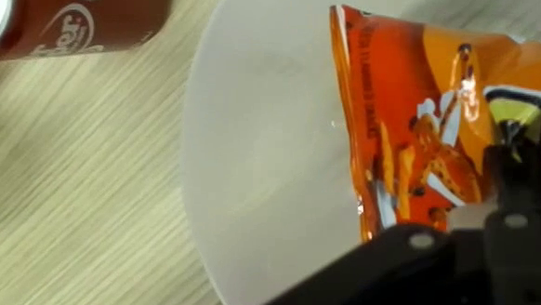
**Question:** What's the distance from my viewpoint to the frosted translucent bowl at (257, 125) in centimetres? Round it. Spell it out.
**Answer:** Twenty-seven centimetres.

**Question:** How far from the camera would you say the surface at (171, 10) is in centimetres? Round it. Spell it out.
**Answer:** Thirty-four centimetres.

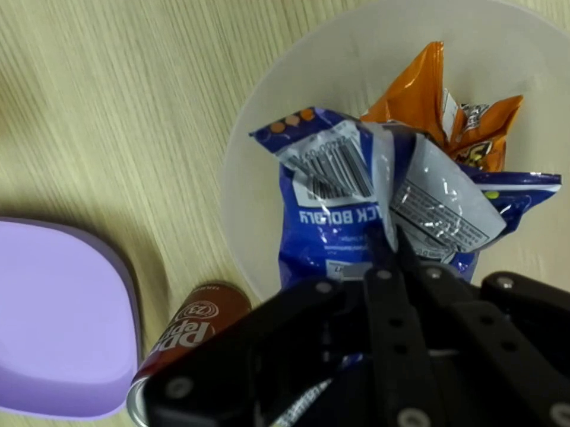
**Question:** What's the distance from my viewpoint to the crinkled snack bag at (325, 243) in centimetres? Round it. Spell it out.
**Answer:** Sixteen centimetres.

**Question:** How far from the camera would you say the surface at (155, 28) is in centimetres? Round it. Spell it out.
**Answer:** Twenty-nine centimetres.

